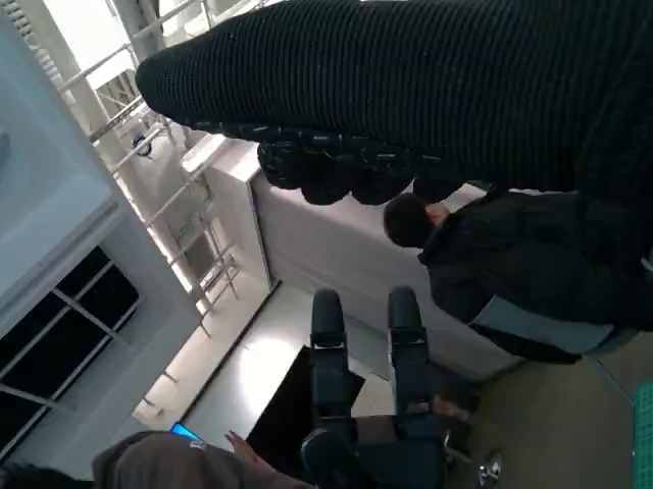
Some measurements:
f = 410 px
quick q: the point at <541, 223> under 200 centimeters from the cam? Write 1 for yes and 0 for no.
1
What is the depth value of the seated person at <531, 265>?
106.5 centimeters
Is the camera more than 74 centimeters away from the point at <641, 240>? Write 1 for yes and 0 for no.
1
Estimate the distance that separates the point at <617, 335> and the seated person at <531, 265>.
33.8 centimeters
